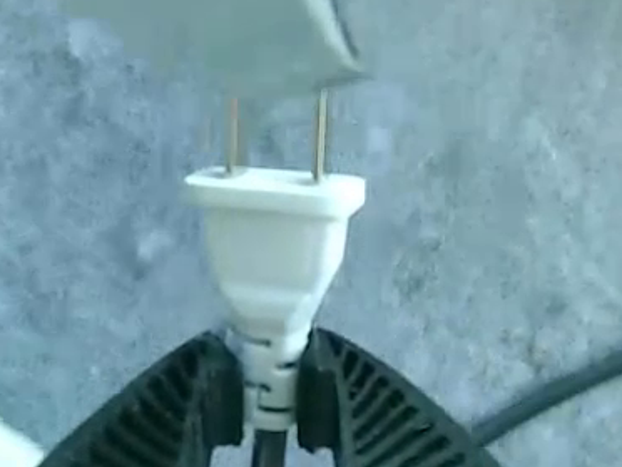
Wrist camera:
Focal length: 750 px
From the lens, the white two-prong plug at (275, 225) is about 11.2cm away.
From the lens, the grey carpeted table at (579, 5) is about 23.0cm away.
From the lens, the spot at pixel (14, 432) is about 16.9cm away.
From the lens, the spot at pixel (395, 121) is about 21.4cm away.
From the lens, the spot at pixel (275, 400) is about 12.2cm away.
